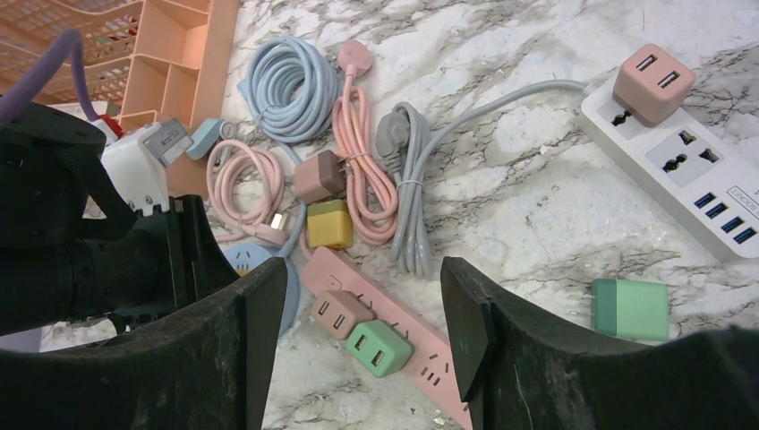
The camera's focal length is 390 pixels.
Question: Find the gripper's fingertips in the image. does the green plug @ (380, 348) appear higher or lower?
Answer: lower

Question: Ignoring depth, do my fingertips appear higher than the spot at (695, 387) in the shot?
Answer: yes

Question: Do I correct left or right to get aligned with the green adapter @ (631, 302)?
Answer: right

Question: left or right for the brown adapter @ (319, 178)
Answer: left

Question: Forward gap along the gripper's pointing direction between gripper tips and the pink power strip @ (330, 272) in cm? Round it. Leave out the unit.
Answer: 12

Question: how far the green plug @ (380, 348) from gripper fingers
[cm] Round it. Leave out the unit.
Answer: 16

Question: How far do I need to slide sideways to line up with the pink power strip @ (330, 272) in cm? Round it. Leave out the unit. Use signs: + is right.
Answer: -4

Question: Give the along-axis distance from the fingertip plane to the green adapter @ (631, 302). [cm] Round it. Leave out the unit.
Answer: 4

